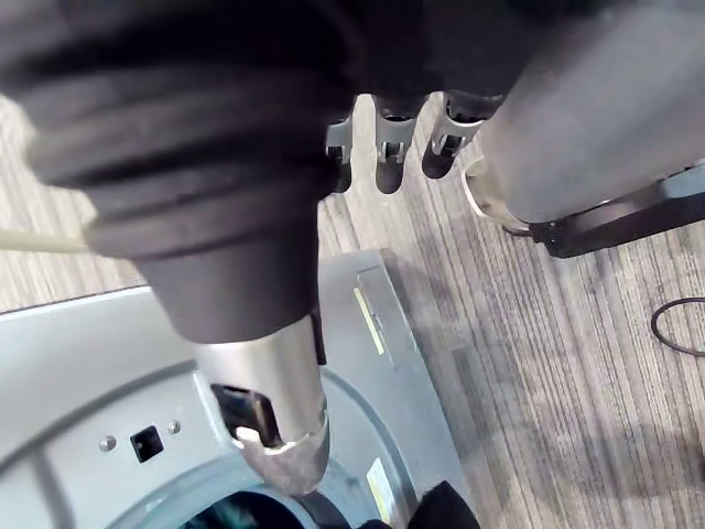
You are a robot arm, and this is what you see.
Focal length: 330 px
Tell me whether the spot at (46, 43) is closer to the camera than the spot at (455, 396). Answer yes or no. Yes
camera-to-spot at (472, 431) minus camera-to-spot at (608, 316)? Around 4.0 in
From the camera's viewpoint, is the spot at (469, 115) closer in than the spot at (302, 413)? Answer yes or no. No
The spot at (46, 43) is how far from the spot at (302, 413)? Around 2.6 in
